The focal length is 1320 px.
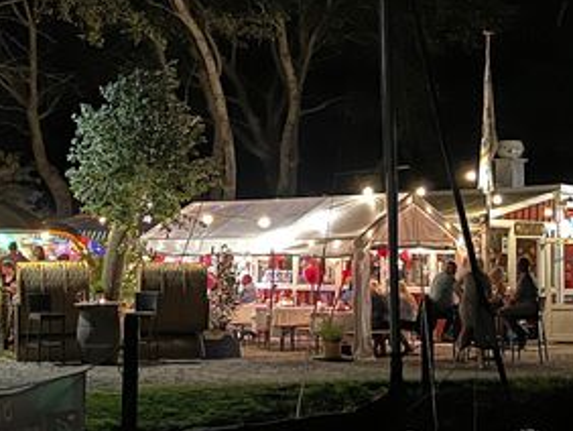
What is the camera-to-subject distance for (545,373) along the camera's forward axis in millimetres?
21467

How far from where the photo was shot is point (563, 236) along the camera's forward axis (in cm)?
2740

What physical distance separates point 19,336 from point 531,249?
11.1 meters

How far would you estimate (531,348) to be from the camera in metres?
26.4

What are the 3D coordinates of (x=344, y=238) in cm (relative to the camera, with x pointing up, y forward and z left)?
(-44, 2454, -108)

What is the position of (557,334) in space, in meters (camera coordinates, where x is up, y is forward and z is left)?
(-2.49, 27.64, -5.68)

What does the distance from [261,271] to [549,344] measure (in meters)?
6.39

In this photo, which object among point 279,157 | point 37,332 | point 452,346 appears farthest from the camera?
point 279,157

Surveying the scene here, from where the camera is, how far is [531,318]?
23.1 m

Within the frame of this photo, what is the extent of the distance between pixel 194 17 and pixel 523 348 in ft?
51.9

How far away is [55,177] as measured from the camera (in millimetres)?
41958

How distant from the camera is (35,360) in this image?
2257cm

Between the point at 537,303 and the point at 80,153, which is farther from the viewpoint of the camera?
the point at 80,153

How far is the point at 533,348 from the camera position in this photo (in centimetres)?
2643

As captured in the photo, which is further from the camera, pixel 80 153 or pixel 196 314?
pixel 80 153

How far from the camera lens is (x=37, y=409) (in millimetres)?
11528

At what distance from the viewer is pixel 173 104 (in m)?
28.0

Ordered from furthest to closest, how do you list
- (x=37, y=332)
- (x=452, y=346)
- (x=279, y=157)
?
1. (x=279, y=157)
2. (x=452, y=346)
3. (x=37, y=332)

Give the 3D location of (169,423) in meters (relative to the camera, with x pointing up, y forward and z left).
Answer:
(-2.71, 17.12, 1.52)

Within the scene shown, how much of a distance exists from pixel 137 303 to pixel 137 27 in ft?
42.4

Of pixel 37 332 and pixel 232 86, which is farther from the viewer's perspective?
pixel 232 86

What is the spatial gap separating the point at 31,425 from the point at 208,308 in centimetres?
1266

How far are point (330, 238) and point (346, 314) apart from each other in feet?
4.86
